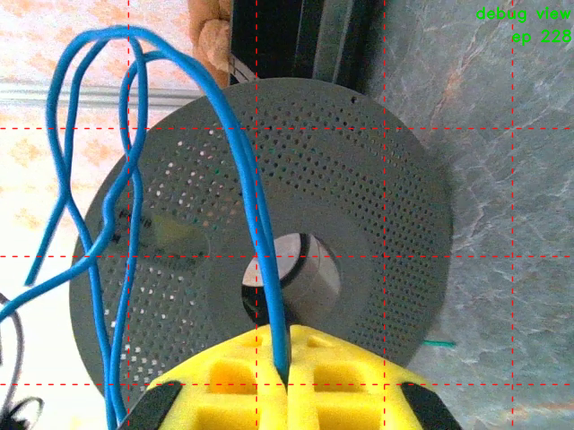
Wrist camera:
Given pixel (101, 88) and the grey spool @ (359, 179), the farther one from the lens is pixel (101, 88).
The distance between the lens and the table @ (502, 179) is 0.175 metres.
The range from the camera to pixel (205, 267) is 0.159 metres.
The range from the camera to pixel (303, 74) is 0.382 metres.
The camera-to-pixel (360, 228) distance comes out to 0.182 metres.
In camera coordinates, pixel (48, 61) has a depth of 0.629 metres.
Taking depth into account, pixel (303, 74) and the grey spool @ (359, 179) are 0.247 metres apart.
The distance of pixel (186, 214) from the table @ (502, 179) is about 0.155 metres.
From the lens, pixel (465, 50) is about 0.190 metres away.
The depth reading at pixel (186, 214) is 0.151 metres.
